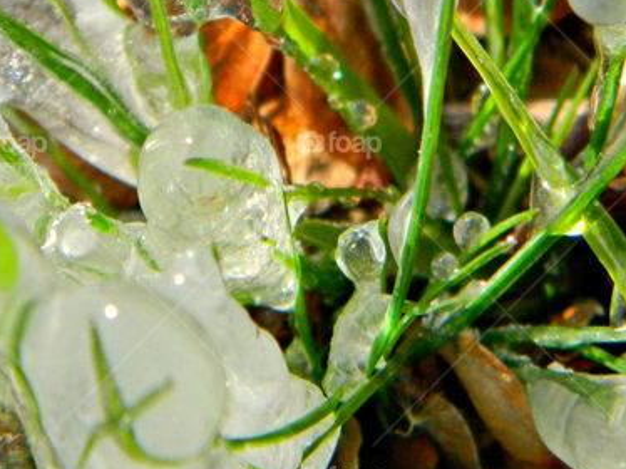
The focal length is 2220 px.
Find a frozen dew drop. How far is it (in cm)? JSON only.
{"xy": [220, 198], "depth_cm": 12.5}
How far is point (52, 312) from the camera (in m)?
0.11
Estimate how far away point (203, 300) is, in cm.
11.9
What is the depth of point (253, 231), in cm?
12.9
